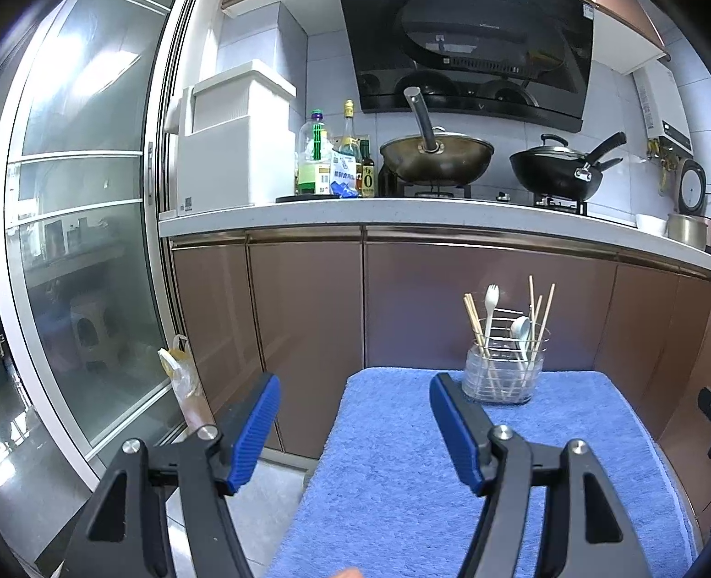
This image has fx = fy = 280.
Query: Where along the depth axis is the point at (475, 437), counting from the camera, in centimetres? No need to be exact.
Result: Somewhere near 7cm.
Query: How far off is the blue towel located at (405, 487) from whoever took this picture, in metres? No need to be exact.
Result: 0.29m or so.
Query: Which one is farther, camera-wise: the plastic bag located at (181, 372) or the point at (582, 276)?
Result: The plastic bag located at (181, 372), by depth.
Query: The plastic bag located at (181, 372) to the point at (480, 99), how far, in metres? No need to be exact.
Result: I'd say 1.37m.
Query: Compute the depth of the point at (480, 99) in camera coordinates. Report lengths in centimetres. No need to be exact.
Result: Estimated at 77cm.
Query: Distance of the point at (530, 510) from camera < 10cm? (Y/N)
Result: N
